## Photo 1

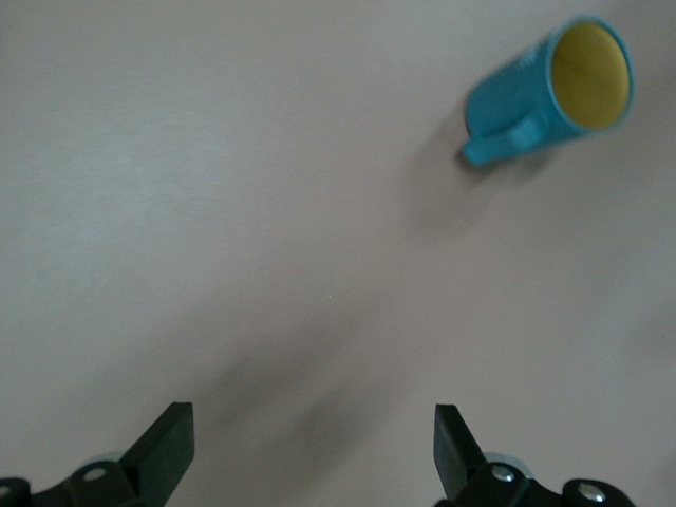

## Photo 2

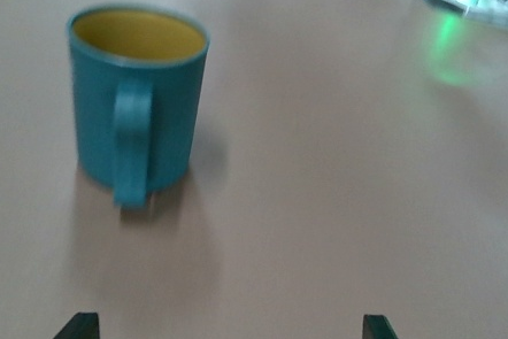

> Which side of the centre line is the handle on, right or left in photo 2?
left
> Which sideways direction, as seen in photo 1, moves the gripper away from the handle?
left
